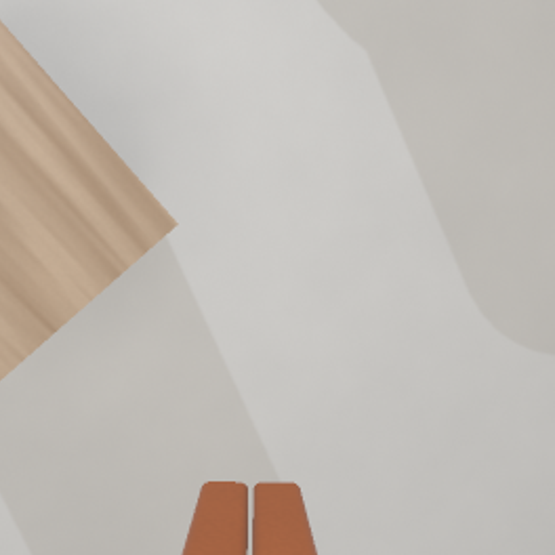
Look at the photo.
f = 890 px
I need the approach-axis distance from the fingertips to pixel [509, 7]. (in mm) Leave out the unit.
185
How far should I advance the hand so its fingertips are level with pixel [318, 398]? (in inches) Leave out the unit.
6.7
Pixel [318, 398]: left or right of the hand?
right
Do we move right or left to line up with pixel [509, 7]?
right
